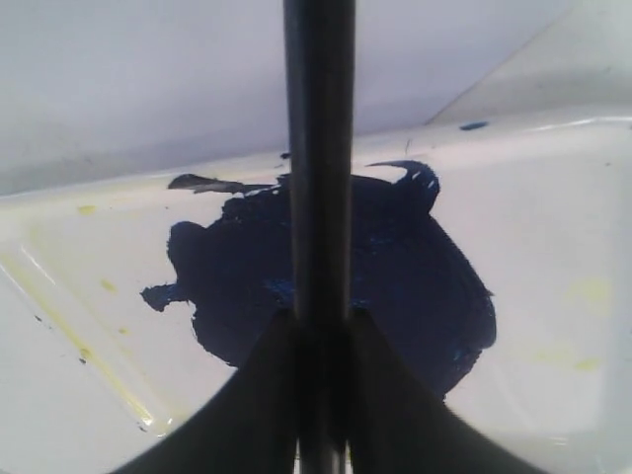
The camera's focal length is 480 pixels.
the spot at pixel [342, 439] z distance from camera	4.0 in
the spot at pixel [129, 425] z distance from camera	12.4 in
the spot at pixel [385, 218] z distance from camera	6.4 in
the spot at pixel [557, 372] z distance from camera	7.7 in
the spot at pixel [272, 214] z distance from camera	6.8 in
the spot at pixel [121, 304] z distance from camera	8.9 in
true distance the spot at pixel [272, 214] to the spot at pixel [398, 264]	1.9 in
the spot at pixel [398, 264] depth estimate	6.9 in
